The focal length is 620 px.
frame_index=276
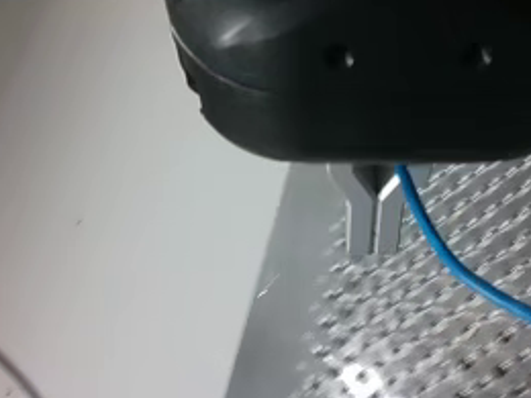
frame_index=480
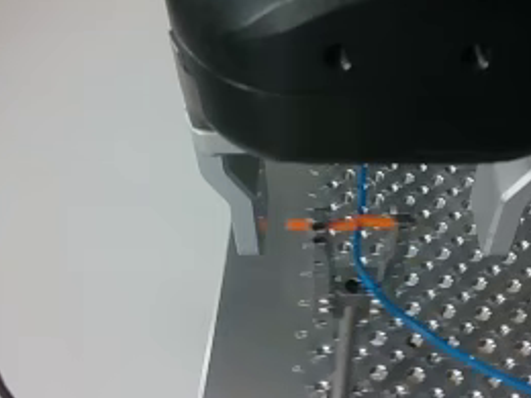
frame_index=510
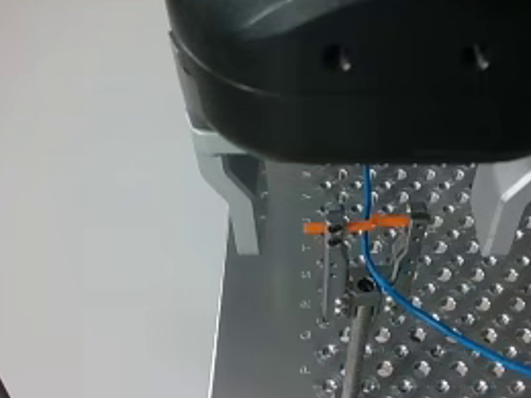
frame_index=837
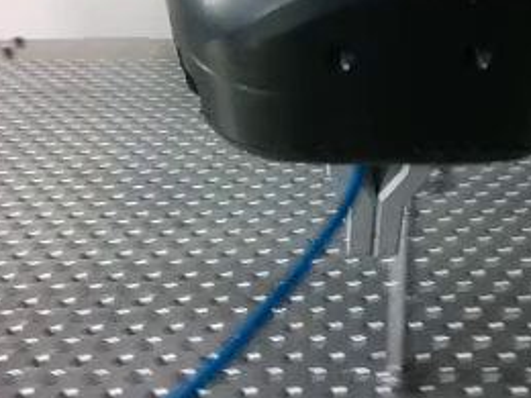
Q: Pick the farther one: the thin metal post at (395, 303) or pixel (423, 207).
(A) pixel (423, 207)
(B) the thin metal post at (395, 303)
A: (A) pixel (423, 207)
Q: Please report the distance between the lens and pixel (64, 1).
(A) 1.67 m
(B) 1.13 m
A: (B) 1.13 m
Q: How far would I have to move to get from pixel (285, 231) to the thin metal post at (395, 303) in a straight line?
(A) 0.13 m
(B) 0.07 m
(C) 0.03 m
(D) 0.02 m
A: (A) 0.13 m
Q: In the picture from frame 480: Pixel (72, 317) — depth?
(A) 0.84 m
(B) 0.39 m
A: (B) 0.39 m
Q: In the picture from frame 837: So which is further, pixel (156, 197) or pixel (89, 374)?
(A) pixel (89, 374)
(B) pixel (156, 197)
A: (B) pixel (156, 197)
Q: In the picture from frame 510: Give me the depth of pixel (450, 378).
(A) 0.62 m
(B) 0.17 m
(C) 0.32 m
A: (C) 0.32 m
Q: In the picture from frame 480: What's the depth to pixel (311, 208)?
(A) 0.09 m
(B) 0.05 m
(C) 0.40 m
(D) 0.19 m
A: (C) 0.40 m
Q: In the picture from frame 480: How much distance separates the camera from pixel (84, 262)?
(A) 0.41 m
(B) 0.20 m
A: (A) 0.41 m
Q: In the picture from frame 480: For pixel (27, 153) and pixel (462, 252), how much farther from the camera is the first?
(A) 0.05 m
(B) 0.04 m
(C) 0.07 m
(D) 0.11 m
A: (D) 0.11 m
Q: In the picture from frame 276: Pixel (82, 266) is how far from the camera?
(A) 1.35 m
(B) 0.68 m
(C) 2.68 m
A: (A) 1.35 m
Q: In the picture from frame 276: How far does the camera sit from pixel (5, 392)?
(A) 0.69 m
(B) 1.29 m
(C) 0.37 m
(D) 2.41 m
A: (B) 1.29 m
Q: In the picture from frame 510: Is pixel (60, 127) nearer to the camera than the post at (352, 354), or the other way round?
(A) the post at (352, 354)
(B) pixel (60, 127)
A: (A) the post at (352, 354)
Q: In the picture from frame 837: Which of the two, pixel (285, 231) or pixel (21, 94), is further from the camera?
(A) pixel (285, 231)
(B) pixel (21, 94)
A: (B) pixel (21, 94)
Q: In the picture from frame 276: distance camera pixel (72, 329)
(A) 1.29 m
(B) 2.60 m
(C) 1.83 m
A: (A) 1.29 m
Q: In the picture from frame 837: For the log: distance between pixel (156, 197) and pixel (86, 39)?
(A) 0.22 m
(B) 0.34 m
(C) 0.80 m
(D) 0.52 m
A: (B) 0.34 m
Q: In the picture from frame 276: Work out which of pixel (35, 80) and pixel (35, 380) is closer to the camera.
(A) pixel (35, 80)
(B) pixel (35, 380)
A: (B) pixel (35, 380)
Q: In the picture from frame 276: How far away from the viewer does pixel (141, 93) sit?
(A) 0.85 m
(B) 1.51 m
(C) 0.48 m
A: (B) 1.51 m
